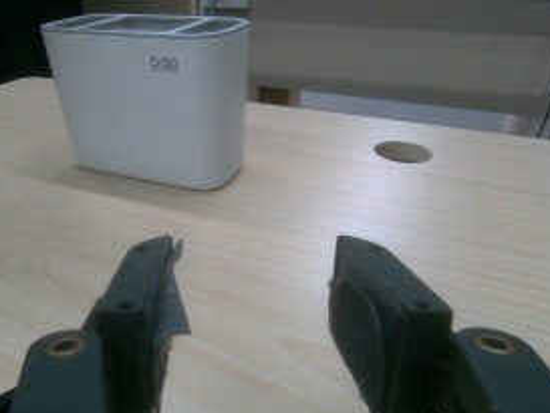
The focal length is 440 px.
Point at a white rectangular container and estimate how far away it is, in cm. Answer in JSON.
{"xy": [148, 69], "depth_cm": 29.1}
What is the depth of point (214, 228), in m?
0.295
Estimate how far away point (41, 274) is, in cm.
26.0
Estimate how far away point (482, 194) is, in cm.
32.3
